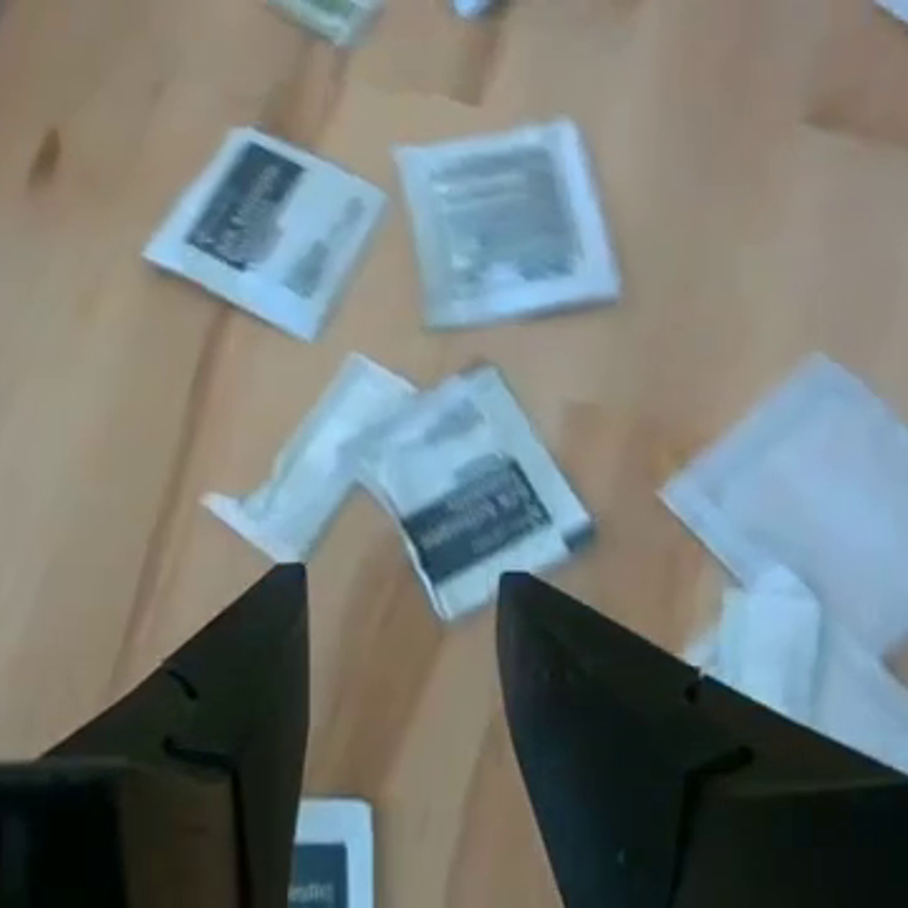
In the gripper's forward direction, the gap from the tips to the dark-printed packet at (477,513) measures 10 centimetres.
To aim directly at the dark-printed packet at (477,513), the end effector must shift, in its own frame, down.
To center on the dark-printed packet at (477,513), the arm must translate right.
